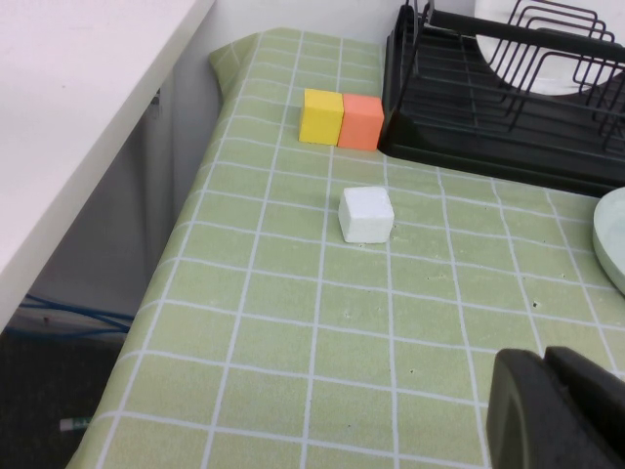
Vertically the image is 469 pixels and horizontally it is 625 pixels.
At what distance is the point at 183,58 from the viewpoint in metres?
0.822

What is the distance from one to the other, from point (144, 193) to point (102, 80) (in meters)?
0.430

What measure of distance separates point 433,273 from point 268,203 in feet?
0.462

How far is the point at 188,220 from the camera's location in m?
0.446

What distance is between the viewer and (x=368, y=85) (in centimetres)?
66.7

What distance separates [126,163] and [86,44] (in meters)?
0.358

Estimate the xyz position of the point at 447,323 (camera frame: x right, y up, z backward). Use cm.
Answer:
(9.5, -5.5, -40.3)

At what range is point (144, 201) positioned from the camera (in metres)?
0.949

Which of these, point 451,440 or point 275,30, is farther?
point 275,30

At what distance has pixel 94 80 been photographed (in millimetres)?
515

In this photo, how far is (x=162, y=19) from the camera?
2.084ft

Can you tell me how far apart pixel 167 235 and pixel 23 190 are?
0.613 meters

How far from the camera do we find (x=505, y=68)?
594mm

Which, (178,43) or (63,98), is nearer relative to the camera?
(63,98)

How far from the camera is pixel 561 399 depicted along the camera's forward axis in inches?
3.51

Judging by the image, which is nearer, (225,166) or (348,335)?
(348,335)

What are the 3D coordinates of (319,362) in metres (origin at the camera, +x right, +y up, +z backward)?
(0.007, -0.073, -0.361)

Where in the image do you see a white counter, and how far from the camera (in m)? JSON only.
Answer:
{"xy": [68, 117], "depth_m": 0.466}
